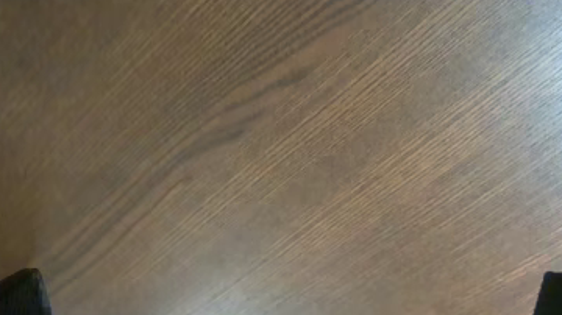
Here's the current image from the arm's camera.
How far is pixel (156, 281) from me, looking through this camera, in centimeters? 34.9
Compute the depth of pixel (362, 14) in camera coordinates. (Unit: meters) 0.252
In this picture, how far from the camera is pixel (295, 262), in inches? 13.0
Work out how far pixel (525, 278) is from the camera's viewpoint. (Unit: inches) 12.5
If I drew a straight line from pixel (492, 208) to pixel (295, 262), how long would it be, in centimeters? 12.5
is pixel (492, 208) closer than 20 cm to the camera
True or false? false
